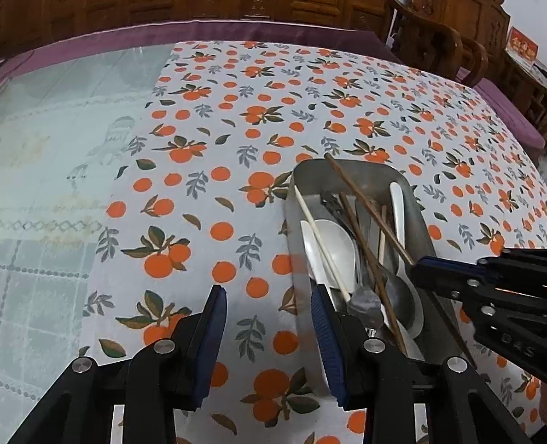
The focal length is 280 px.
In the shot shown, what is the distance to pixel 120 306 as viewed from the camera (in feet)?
0.700

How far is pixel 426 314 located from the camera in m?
0.224

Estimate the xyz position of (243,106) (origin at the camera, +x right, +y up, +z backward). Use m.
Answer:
(-0.043, 0.169, -0.387)

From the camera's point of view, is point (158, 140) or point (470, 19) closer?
point (158, 140)

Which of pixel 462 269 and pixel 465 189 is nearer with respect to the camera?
pixel 462 269

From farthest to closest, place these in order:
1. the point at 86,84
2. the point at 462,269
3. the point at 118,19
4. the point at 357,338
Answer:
1. the point at 118,19
2. the point at 86,84
3. the point at 462,269
4. the point at 357,338

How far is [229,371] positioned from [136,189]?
20.9 cm

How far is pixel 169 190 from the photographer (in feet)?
0.945

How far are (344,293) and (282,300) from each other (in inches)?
2.10

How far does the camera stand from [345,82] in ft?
1.555

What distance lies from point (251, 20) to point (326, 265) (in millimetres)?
1120

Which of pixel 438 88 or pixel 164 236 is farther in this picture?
pixel 438 88

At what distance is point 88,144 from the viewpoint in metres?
0.322

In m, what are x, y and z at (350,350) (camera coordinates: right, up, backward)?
(0.025, -0.041, -0.082)

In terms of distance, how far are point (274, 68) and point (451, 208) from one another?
15.17 inches

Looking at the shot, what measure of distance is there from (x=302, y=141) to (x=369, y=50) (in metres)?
0.859

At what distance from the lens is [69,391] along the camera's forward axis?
0.053 meters

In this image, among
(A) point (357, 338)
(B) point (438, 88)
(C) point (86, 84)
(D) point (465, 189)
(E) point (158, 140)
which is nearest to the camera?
(A) point (357, 338)

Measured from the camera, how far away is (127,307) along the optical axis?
0.703 feet

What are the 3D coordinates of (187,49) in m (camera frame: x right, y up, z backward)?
(-0.178, 0.361, -0.493)

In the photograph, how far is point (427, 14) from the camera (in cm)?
95.5

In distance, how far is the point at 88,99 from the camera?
0.382m

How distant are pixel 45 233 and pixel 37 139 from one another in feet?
0.674
